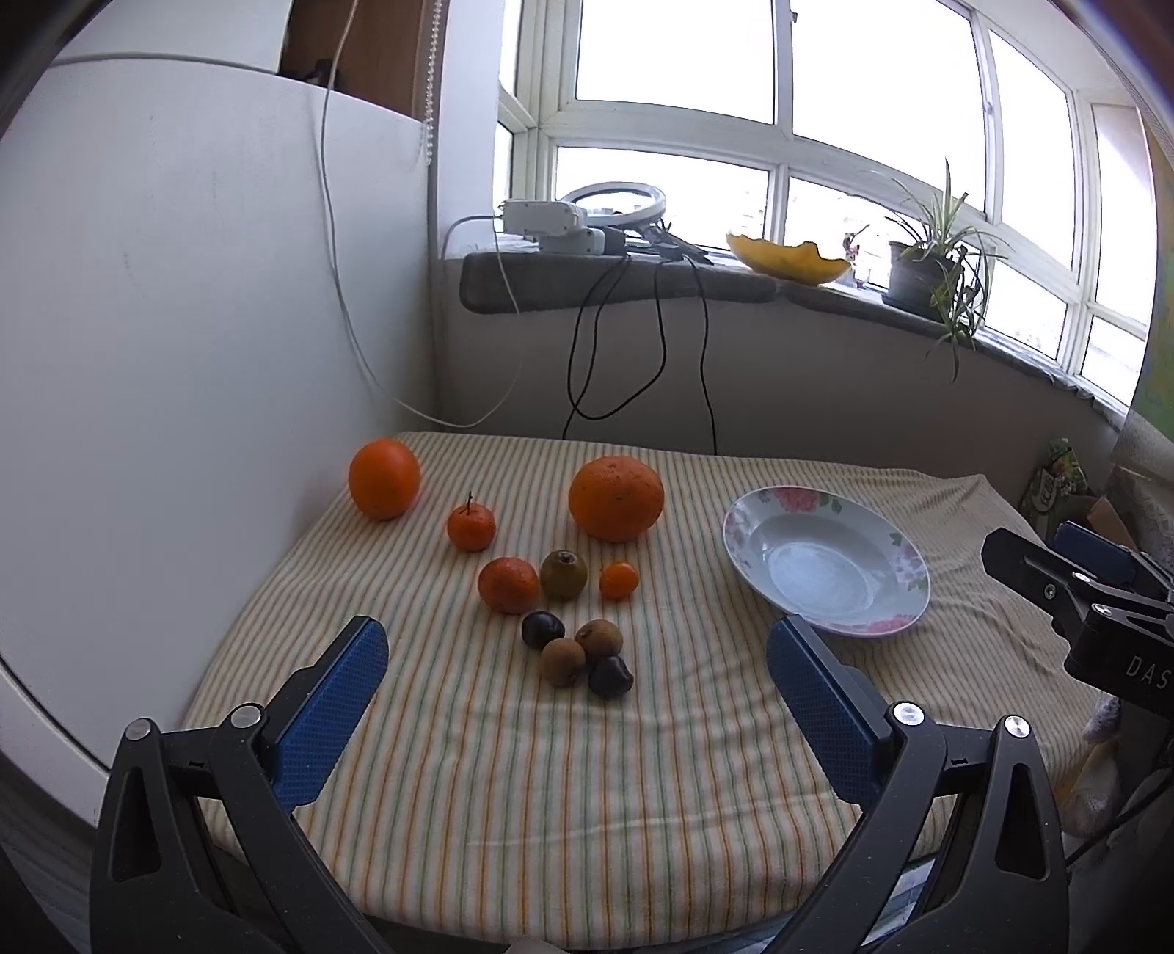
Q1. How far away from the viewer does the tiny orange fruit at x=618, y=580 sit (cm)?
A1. 30.0 cm

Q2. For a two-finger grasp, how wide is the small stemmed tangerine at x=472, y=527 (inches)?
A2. 1.5 in

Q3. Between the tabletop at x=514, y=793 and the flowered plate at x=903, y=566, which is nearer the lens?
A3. the tabletop

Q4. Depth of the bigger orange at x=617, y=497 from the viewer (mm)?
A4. 333 mm

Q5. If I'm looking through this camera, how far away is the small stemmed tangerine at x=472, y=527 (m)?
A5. 0.330 m

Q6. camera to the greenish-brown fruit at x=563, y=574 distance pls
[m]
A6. 0.296 m

